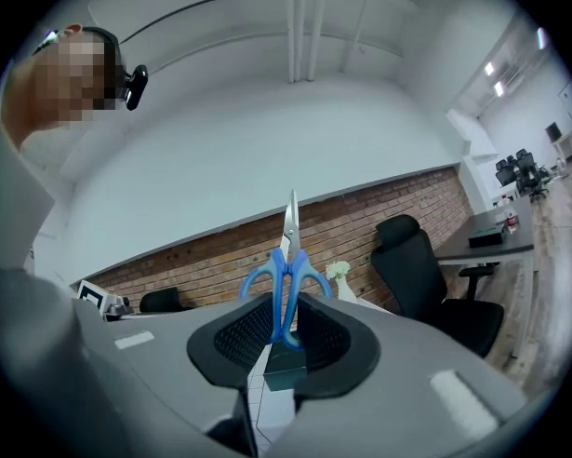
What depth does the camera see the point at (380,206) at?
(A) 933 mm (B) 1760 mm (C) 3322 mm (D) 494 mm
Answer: (A) 933 mm
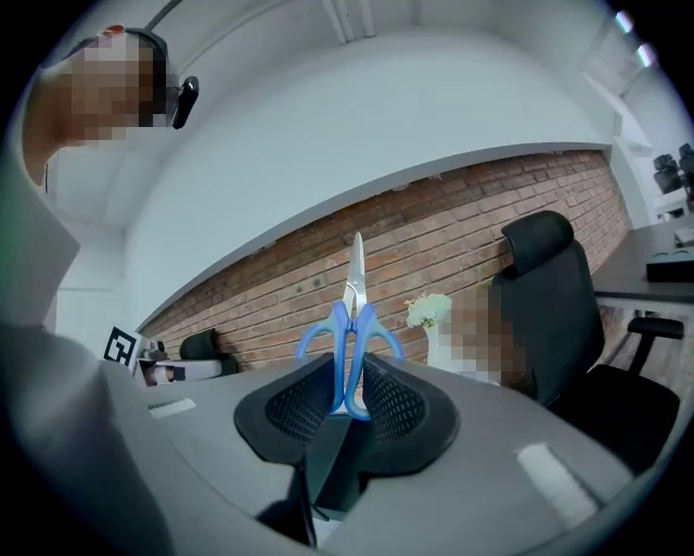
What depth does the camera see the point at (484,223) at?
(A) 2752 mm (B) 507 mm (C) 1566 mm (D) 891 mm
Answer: (B) 507 mm
